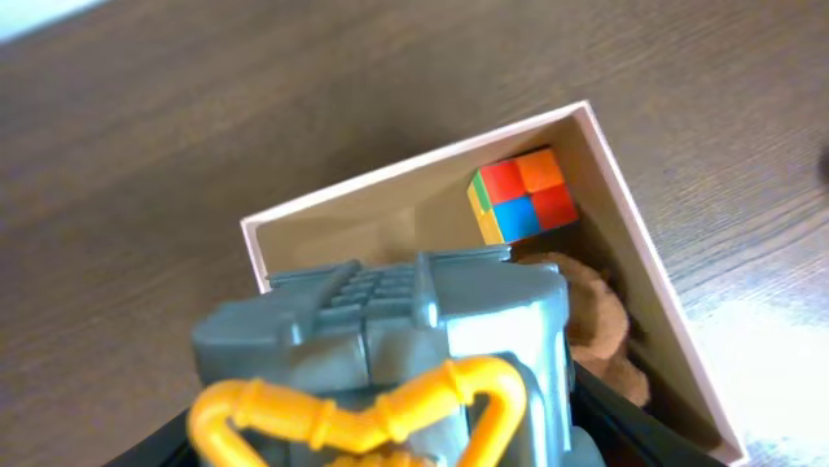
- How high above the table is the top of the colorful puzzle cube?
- Its top is 0.054 meters up.
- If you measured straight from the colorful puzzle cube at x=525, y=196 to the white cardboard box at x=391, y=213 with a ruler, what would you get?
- ~0.097 meters
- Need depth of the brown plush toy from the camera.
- About 0.211 meters.
